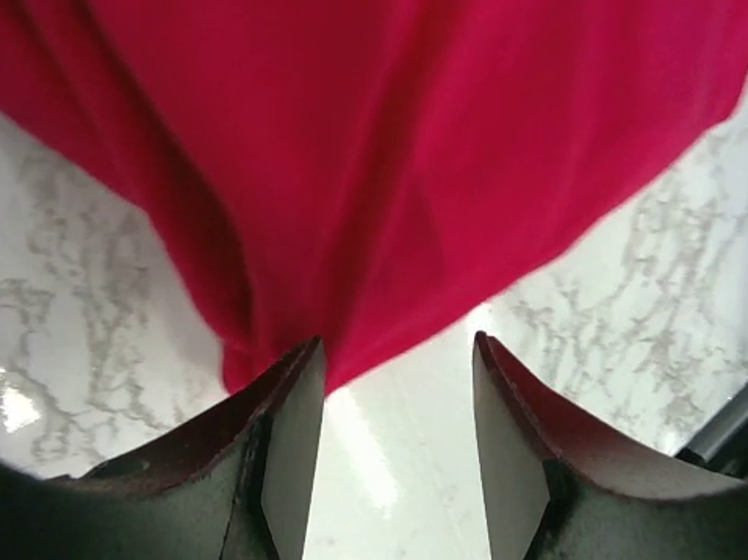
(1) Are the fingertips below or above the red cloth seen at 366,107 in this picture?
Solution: Below.
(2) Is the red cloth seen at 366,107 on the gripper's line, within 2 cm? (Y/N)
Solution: N.
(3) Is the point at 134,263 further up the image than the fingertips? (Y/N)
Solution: Y.
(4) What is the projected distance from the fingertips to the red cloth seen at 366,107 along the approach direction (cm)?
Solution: ~5.2 cm.
